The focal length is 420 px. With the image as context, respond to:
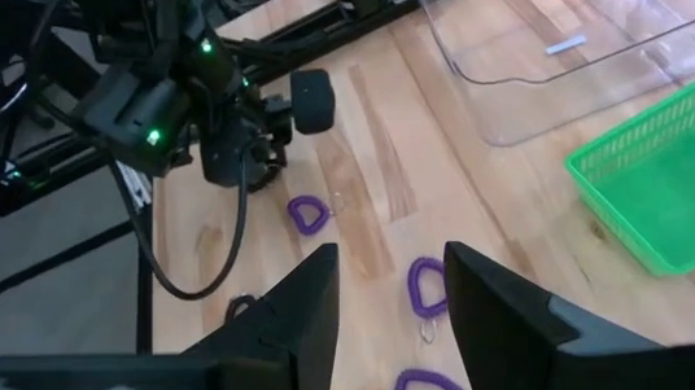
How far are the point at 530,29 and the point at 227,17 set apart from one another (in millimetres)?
1428

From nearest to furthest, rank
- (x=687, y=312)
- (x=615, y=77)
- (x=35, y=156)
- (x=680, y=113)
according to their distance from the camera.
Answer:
(x=687, y=312) < (x=680, y=113) < (x=615, y=77) < (x=35, y=156)

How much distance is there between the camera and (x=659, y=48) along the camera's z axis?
410mm

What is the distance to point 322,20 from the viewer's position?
0.598 m

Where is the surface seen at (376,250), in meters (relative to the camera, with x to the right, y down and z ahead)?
(0.029, 0.055, 0.414)

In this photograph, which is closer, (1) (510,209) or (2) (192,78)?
(2) (192,78)

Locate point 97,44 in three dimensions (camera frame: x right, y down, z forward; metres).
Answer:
(-0.181, -0.109, 0.309)

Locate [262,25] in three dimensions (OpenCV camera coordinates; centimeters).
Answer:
(-13.5, -27.0, 67.1)

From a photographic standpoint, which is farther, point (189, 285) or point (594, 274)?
point (189, 285)

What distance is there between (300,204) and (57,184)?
0.434 meters

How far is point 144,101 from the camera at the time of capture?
30.3 centimetres

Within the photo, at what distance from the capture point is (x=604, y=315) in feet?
1.046

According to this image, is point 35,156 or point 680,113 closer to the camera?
point 680,113

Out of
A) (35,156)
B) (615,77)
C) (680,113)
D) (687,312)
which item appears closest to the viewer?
(687,312)

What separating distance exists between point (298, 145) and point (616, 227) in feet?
1.133

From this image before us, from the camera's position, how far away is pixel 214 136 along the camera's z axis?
1.206 feet

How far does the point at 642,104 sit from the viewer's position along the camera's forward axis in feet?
1.273

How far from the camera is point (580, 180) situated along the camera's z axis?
1.050 ft

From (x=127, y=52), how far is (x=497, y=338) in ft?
1.035

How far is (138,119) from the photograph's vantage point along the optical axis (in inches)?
11.77

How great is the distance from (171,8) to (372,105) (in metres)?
0.268

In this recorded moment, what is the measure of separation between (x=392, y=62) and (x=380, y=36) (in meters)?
0.056

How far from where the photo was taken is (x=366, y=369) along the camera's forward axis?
36.4cm
